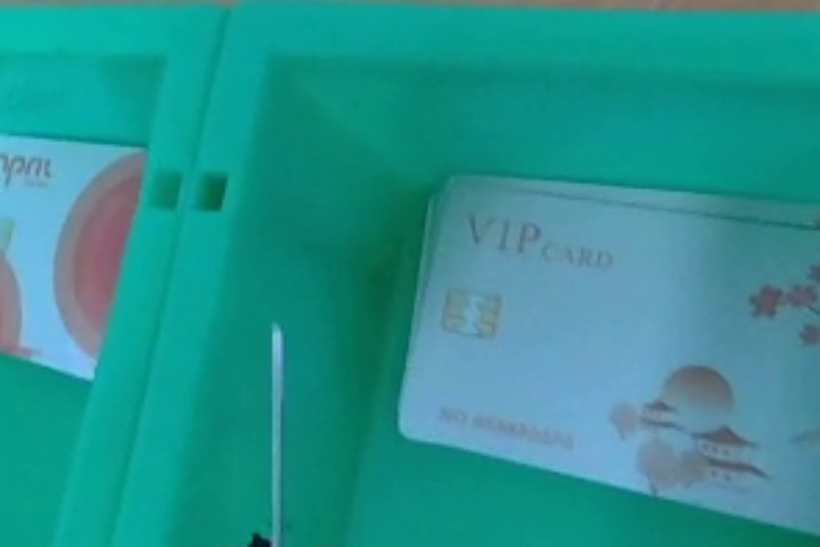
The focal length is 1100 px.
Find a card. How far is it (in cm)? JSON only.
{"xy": [48, 212], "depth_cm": 27.6}
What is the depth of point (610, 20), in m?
0.16
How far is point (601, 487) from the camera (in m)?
0.21
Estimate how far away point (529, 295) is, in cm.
21.9
